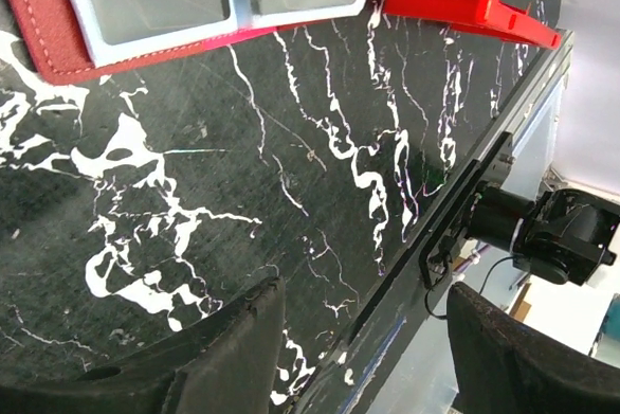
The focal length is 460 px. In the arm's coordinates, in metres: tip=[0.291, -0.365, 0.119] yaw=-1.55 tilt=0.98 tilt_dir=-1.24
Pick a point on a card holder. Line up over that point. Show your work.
Card holder: pixel (69, 64)
Going straight down, the gripper lands at: (173, 193)
Offset right in the picture ≈ -0.025 m
Offset up in the picture ≈ 0.061 m
Picture right, in the arm's axes = (cos(yaw), sin(yaw)) = (cos(-1.55), sin(-1.55)) = (0.021, -1.000)
Picture up, in the arm's axes = (-sin(yaw), cos(yaw)) = (1.000, 0.021)
Move = offset right × picture right + offset up × picture up = -0.025 × (0.021, -1.000) + 0.061 × (1.000, 0.021) = (0.060, 0.026) m
New position = tip + move = (0.291, -0.365) + (0.060, 0.026) = (0.351, -0.339) m
Length of the move = √(0.060² + 0.026²) = 0.065 m
Already lined up (within 0.02 m)? 0.065 ≥ 0.02, so no
